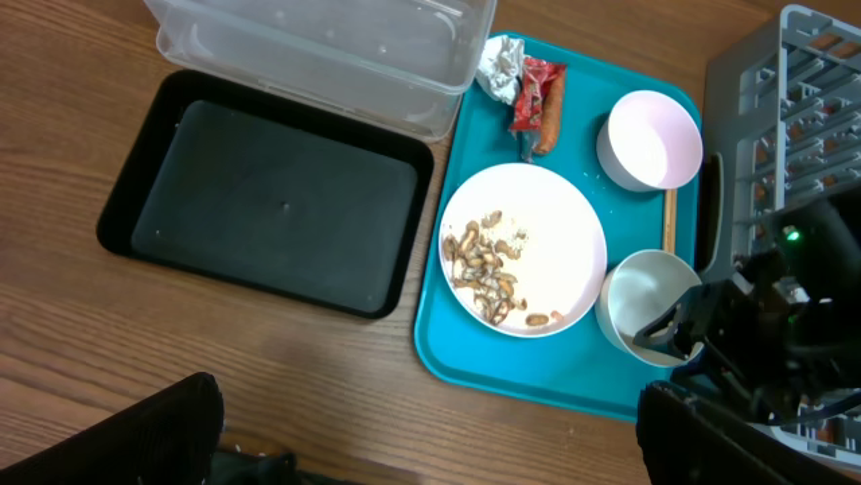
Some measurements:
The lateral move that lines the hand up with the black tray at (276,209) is 15.7 cm left.
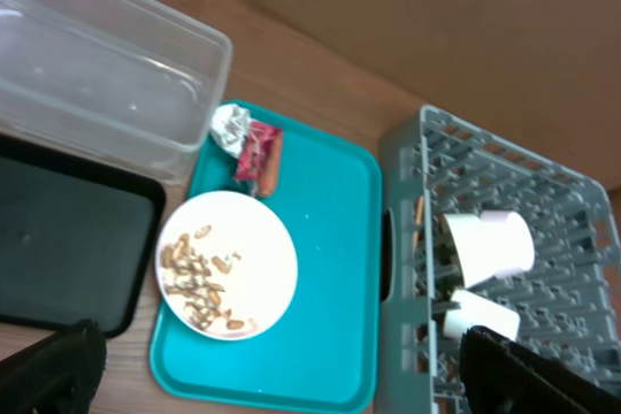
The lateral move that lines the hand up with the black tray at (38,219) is 27.8 cm left.
